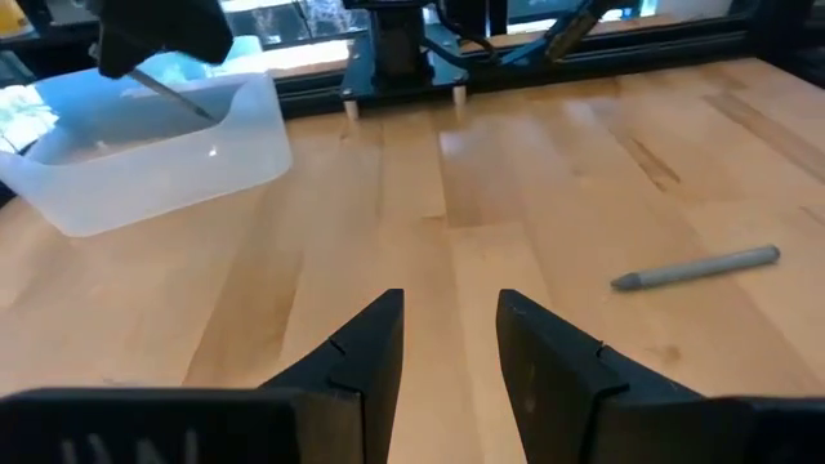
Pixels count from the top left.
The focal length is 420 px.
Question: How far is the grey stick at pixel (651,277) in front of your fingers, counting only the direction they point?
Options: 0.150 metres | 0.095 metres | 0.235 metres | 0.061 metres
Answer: 0.095 metres

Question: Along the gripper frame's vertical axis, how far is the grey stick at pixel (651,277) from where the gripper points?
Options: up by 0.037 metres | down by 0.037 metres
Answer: down by 0.037 metres

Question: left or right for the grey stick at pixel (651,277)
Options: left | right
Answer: right

